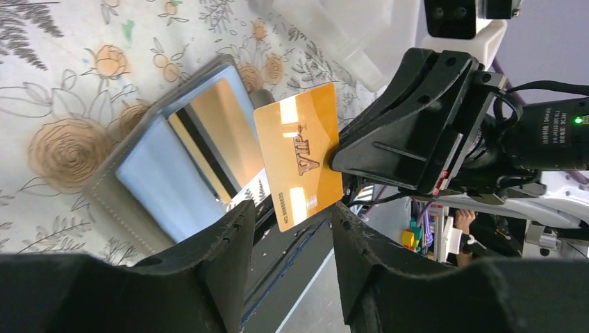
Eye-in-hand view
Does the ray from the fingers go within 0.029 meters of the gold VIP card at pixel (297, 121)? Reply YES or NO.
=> YES
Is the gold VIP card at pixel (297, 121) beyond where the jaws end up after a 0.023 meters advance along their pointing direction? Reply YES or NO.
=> YES
